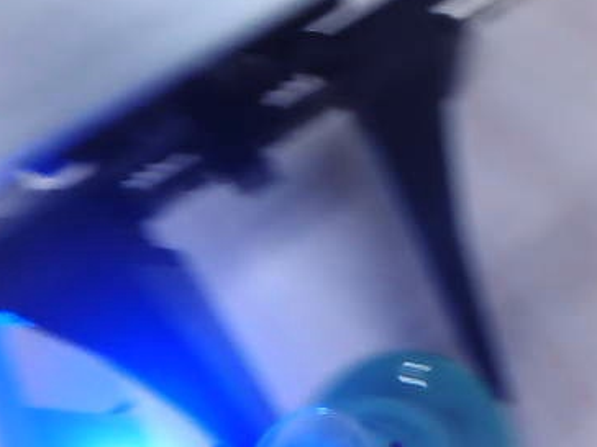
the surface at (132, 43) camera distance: 87 millimetres.
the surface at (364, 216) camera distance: 244 millimetres.
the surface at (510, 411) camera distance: 215 millimetres.
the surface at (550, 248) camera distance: 219 millimetres.
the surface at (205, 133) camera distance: 174 millimetres.
